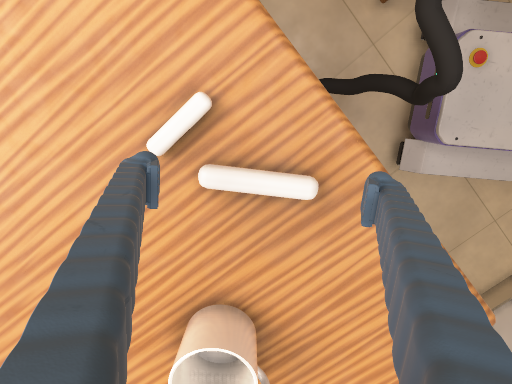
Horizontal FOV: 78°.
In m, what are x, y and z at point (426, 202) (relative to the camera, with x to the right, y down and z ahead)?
(0.630, 0.039, 1.160)

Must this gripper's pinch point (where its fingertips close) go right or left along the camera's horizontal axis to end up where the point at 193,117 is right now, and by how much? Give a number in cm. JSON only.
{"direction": "left", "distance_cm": 7.3}

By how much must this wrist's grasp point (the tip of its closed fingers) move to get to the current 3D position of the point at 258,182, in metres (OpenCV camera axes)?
(-0.003, -0.004, 0.048)

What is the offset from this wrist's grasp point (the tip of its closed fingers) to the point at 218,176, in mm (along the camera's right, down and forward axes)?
(-47, -11, 46)

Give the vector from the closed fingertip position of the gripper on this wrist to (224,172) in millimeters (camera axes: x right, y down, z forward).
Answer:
(-41, -15, 48)

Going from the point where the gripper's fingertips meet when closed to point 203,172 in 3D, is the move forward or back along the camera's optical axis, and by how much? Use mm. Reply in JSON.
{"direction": "forward", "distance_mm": 47}

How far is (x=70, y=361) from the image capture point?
0.213 feet

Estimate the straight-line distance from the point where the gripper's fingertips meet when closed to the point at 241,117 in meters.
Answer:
0.10

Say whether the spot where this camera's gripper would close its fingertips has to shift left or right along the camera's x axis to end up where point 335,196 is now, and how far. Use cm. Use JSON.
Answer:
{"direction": "right", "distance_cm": 9.1}

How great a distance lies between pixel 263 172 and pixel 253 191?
0.02 meters

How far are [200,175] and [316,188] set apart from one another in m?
0.13

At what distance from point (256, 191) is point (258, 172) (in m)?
0.02

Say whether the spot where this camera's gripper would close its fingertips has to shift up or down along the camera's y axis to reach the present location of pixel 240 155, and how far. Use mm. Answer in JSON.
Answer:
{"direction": "up", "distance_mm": 37}

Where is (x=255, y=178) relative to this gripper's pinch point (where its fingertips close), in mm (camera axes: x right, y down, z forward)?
(-6, -9, 48)

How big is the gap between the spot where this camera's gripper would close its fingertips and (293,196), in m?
0.07

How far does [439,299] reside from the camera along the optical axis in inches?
3.95

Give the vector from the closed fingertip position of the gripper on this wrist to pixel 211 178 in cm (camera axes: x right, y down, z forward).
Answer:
(-5.5, -0.9, 4.7)

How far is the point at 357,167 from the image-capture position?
37.3 centimetres

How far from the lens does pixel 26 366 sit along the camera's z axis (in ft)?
0.21

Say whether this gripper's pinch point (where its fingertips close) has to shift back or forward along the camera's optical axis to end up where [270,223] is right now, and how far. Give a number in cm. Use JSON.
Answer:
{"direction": "forward", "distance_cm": 8.8}
